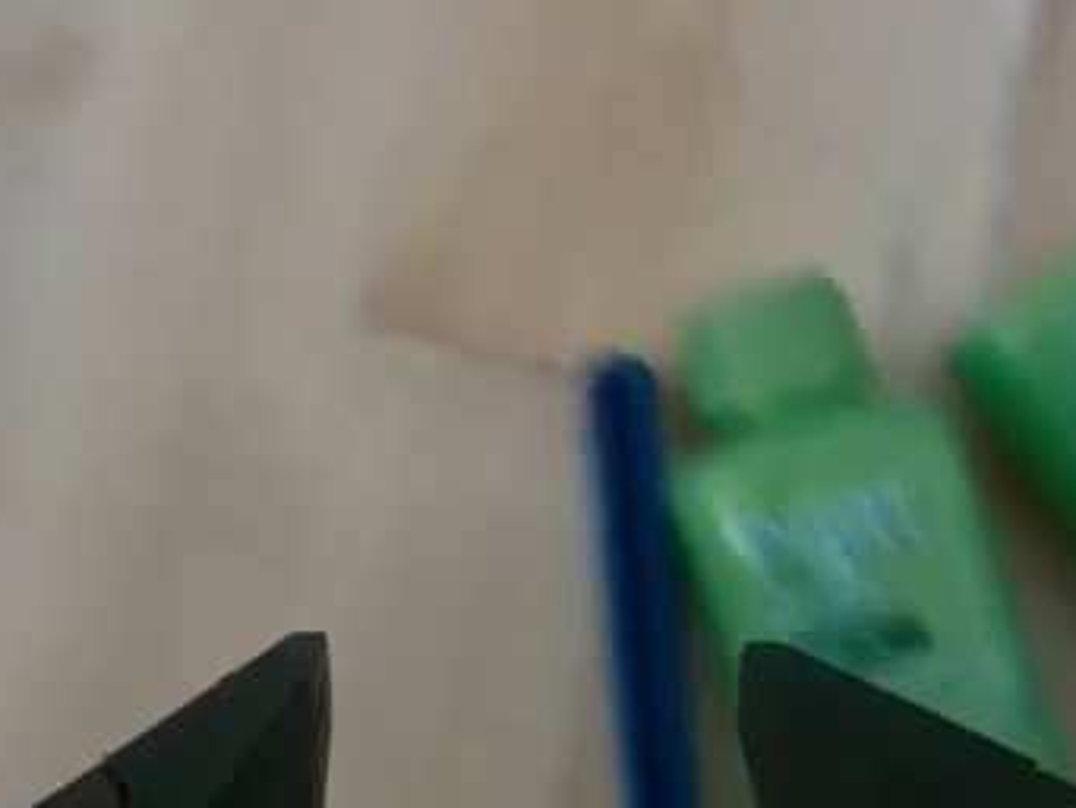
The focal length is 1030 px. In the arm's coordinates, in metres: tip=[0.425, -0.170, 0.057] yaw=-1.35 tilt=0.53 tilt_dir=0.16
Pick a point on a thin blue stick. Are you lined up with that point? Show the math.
Thin blue stick: at (642, 714)
Going straight down, the gripper lands at: (506, 681)
Offset right in the image ≈ 0.018 m
Offset up in the image ≈ -0.005 m
Image right, in the arm's axes = (cos(yaw), sin(yaw)) = (cos(-1.35), sin(-1.35)) = (0.219, -0.976)
Image up, in the arm's axes = (-sin(yaw), cos(yaw)) = (0.976, 0.219)
Move = offset right · image right + offset up · image up = 0.018 · (0.219, -0.976) + (-0.005) · (0.976, 0.219) = (-0.001, -0.019) m
New position = tip + move = (0.425, -0.170) + (-0.001, -0.019) = (0.424, -0.189) m
Distance to move = √((-0.001)² + (-0.019)²) = 0.019 m
Lined up (within 0.02 m)? 0.019 < 0.02, so yes
